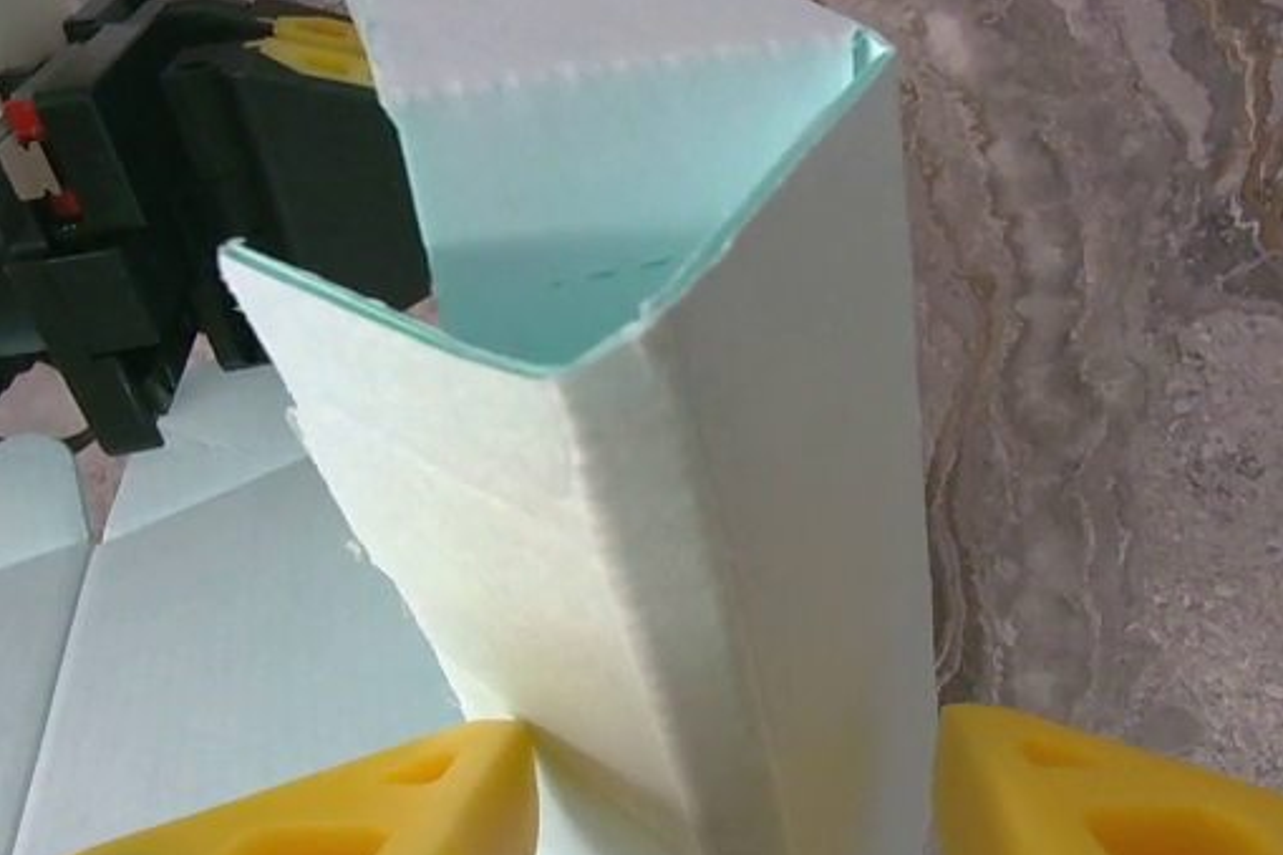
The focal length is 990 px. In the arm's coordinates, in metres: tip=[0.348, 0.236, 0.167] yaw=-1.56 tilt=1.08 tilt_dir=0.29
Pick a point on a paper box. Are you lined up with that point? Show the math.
Paper box: pixel (633, 490)
Where the gripper would land, going straight down: (735, 757)
Offset right in the image ≈ 0.015 m, ignoring height (the point only appears left of the landing spot because of the viewpoint)
Offset up in the image ≈ 0.006 m
Image right, in the arm's axes = (cos(yaw), sin(yaw)) = (cos(-1.56), sin(-1.56)) = (0.011, -1.000)
Image up, in the arm's axes = (-sin(yaw), cos(yaw)) = (1.000, 0.011)
Move = offset right × image right + offset up × image up = 0.015 × (0.011, -1.000) + 0.006 × (1.000, 0.011) = (0.006, -0.015) m
New position = tip + move = (0.348, 0.236) + (0.006, -0.015) = (0.354, 0.221) m
Length of the move = √(0.006² + (-0.015)²) = 0.016 m
Lined up (within 0.02 m)? 0.016 < 0.02, so yes
